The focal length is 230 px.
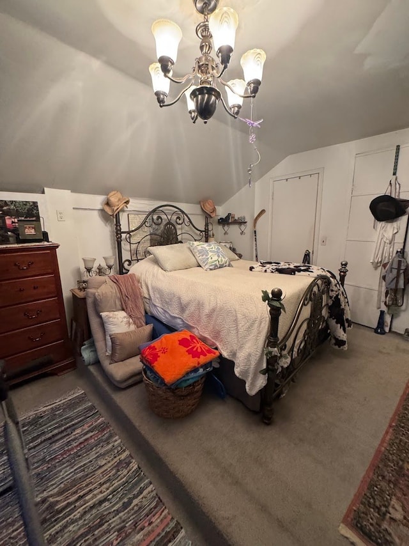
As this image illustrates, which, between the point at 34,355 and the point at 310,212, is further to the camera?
the point at 310,212

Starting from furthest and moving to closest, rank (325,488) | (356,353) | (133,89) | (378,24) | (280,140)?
(280,140)
(356,353)
(133,89)
(378,24)
(325,488)

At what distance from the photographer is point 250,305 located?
153 centimetres

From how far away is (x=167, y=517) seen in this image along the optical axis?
1123 millimetres

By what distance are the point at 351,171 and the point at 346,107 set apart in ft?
2.62

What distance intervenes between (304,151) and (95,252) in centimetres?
314

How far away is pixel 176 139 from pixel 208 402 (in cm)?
255

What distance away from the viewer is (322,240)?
10.8 feet

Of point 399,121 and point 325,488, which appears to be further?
point 399,121

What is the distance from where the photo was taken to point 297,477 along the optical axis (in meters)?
1.22

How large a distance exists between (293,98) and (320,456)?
2.88 metres

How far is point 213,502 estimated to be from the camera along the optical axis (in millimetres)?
1105

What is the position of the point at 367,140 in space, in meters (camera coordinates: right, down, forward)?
(1.95, -1.59, 2.79)

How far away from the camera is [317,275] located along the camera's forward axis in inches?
78.7

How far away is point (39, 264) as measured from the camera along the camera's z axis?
1.97 metres

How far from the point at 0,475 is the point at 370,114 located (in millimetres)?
4176

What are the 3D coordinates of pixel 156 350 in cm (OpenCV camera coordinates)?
(-31, 51, 154)

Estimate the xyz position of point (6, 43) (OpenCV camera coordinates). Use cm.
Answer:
(-116, -135, 137)

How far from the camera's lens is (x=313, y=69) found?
186 cm

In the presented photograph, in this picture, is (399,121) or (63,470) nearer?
(63,470)

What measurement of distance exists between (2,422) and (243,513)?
67.5 inches

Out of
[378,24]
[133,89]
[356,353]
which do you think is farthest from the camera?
[356,353]

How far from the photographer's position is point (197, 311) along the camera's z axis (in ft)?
6.01
